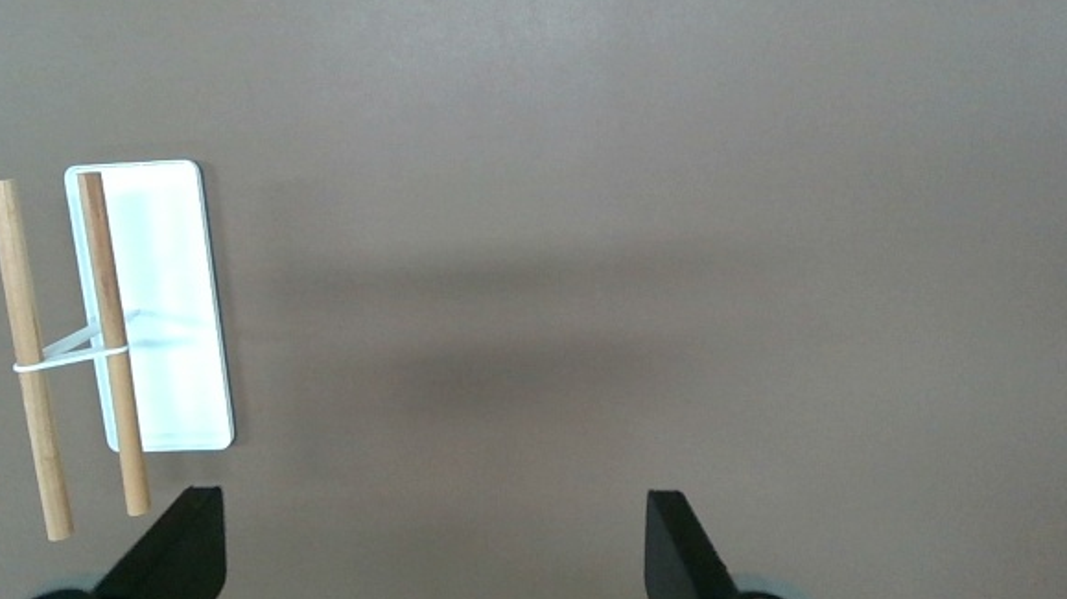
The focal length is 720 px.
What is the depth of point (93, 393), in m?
0.591
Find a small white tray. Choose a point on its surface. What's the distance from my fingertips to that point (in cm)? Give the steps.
Where the fingertips would meet: at (438, 504), depth ≈ 16.4 cm
Small white tray: at (155, 203), depth ≈ 55.4 cm
Forward = object depth - fingertip depth = 55.4 - 16.4 = 39.0 cm
Right of the fingertips ≈ -24.5 cm
Down from the fingertips ≈ -8.6 cm
Total distance = sqrt(forward^2 + right^2 + down^2) = sqrt(39.0^2 + (-24.5)^2 + (-8.6)^2) = 46.9 cm
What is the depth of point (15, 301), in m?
0.437
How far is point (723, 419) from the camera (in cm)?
57.4
